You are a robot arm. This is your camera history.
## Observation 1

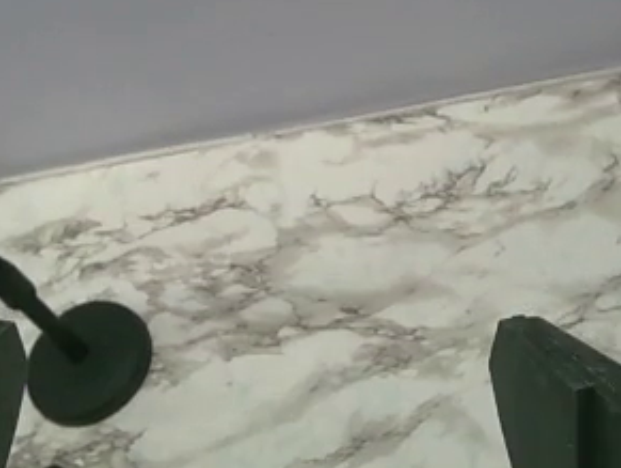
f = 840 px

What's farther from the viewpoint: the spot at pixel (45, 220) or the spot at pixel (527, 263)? spot at pixel (45, 220)
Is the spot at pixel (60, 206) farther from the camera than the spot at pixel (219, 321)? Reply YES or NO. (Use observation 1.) YES
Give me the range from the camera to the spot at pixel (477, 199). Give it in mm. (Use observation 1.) 681
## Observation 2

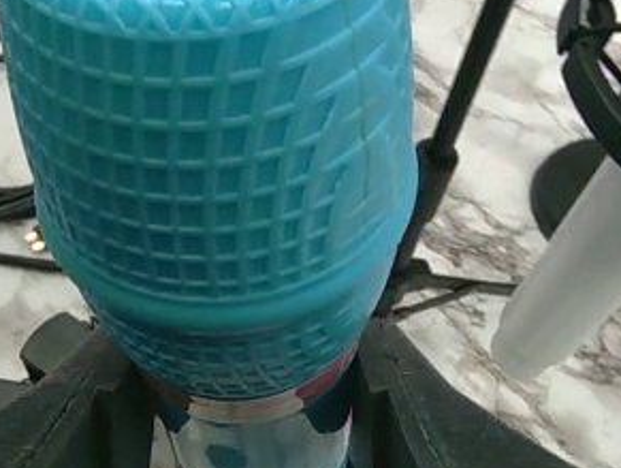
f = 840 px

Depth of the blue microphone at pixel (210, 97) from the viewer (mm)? 69
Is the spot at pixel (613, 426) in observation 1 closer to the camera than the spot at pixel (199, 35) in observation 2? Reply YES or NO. NO
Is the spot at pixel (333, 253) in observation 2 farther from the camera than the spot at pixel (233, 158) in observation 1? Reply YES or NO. NO
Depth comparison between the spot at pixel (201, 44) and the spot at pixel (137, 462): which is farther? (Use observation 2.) spot at pixel (137, 462)
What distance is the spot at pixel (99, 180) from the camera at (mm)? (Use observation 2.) 76
